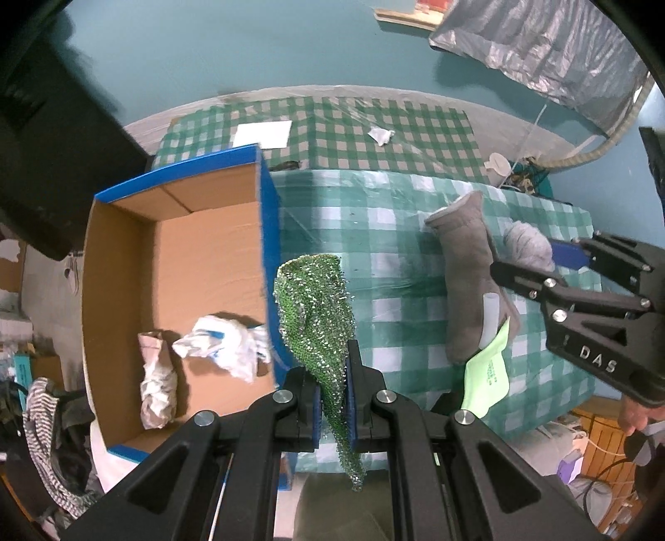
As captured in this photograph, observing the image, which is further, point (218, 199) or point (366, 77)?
point (366, 77)

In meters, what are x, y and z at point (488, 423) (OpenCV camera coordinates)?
(0.221, 0.200, 0.266)

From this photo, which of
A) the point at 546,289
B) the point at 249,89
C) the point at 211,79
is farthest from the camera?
the point at 249,89

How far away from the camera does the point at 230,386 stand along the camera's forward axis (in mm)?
271

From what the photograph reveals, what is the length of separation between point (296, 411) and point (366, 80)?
3.021 ft

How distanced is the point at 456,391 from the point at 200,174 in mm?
380

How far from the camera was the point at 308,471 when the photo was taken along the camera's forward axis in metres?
0.255

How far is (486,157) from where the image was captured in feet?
2.934

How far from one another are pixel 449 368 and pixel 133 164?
1321mm

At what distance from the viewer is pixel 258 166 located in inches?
7.60

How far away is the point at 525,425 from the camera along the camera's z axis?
0.858 ft

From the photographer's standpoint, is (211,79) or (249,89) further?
(249,89)

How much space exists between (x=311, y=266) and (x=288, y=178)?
259mm

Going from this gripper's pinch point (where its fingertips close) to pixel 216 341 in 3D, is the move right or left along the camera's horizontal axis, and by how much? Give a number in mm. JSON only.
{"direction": "left", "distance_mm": 119}

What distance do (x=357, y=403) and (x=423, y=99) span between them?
38.45 inches

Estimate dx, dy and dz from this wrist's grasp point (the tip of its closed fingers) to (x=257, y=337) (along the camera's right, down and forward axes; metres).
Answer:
(-0.078, 0.026, 0.126)

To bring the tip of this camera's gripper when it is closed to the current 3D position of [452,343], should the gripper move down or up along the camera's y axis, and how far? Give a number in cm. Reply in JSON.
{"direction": "down", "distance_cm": 3.9}

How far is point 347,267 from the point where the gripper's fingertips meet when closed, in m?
0.175

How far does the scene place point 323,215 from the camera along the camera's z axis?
30.6 centimetres

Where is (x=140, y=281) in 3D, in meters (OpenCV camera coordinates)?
(-0.269, 0.002, 0.287)

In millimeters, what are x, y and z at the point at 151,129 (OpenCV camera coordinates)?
(-765, -641, 737)

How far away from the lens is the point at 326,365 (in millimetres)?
89

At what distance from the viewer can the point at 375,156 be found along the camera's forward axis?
692 millimetres

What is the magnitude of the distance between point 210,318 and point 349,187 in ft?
0.762

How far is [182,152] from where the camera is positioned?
697 millimetres

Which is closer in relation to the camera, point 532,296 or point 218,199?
point 532,296

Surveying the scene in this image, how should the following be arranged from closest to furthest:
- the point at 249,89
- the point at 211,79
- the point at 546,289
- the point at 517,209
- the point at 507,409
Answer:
the point at 546,289 < the point at 507,409 < the point at 517,209 < the point at 211,79 < the point at 249,89
